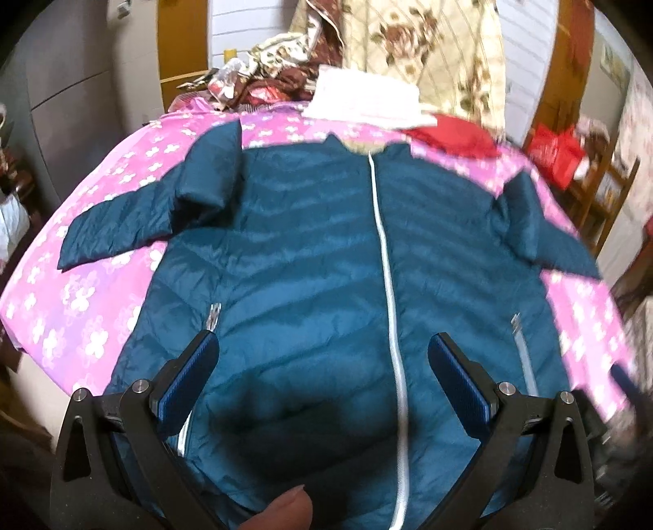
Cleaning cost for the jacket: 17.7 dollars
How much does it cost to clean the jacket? Cleaning the jacket costs 17.7 dollars.
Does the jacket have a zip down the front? Yes, a pale zip runs down the middle of its front.
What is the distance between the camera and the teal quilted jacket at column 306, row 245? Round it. 30 cm
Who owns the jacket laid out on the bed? I can't tell from the photo who owns it.
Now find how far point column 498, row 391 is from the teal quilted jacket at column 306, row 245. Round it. 26 cm
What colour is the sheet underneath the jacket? Pink with white flowers.
